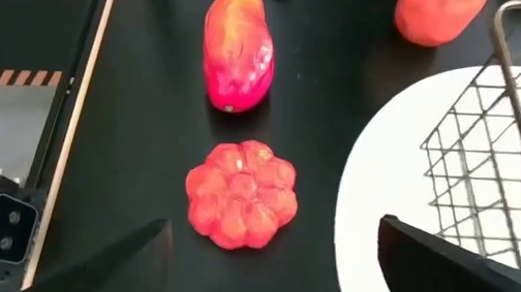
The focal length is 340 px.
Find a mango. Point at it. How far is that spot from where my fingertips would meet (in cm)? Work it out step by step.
Where the fingertips would meet: pixel (281, 236), depth ≈ 10.9 cm
Mango: pixel (238, 51), depth ≈ 25.5 cm
Forward = object depth − fingertip depth = 25.5 − 10.9 = 14.6 cm
Right of the fingertips ≈ -1.9 cm
Down from the fingertips ≈ -11.6 cm
Straight-line distance = √(forward² + right² + down²) = √(14.6² + (-1.9)² + (-11.6)²) = 18.7 cm
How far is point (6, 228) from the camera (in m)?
0.221
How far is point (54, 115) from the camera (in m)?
0.285
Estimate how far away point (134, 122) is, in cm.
28.6
